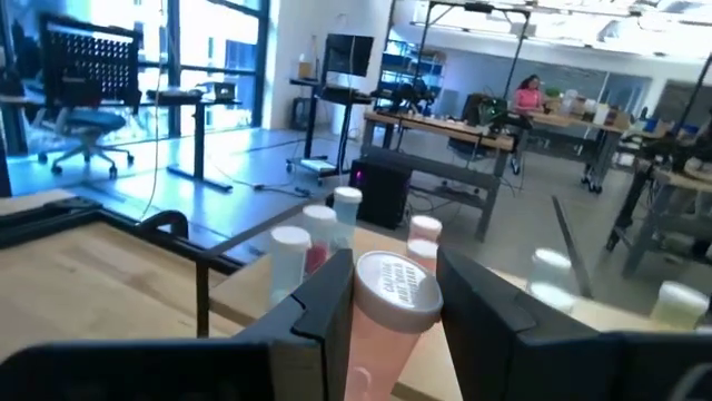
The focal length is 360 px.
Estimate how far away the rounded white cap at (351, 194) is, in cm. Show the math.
Physical size ≈ 2.7 cm
Edge pixels: (334, 194), (362, 194)
Size in the image = 362 - 334 = 28 px
Depth = focal length * physical size / size in the image = 360 * 2.7 / 28 = 34.7 cm
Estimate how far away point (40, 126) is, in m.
2.933
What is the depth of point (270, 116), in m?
5.225
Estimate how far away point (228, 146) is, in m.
4.573
